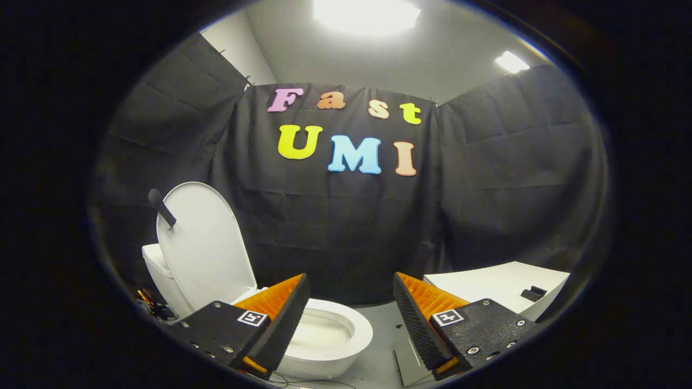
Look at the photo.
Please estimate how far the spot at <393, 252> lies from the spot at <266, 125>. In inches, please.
55.5 in
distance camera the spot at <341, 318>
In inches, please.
16.9 in
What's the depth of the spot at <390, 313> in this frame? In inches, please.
40.1 in
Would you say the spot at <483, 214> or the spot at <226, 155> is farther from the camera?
the spot at <226, 155>
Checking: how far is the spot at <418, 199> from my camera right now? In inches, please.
48.1 in
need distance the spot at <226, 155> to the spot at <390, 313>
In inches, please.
69.9 in
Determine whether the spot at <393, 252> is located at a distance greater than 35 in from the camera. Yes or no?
yes
